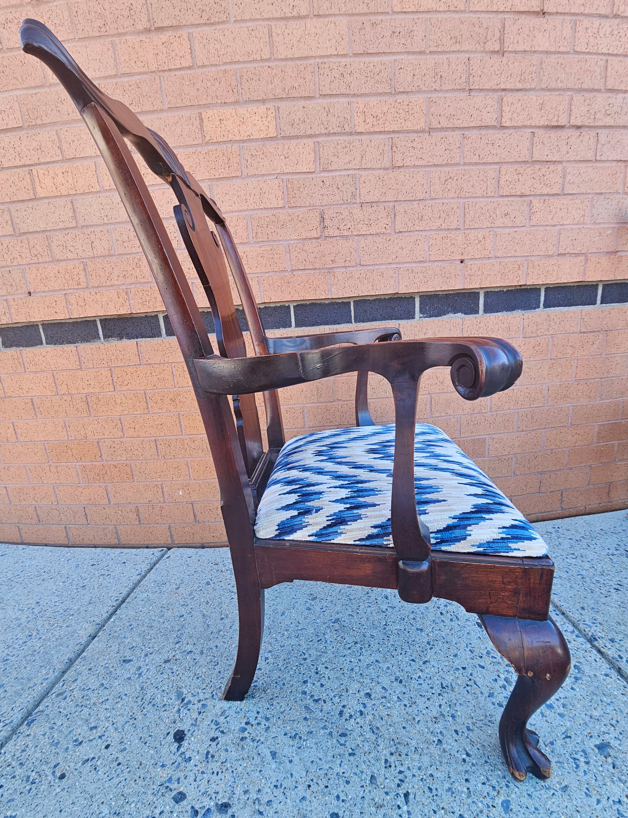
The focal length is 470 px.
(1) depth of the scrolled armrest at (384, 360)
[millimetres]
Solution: 619
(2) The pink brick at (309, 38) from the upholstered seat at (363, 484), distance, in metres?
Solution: 1.07
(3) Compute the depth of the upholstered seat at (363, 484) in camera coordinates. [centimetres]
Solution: 79
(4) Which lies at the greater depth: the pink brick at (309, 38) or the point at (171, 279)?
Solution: pink brick at (309, 38)
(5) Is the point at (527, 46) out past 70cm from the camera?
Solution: Yes
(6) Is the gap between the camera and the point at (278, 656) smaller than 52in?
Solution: Yes
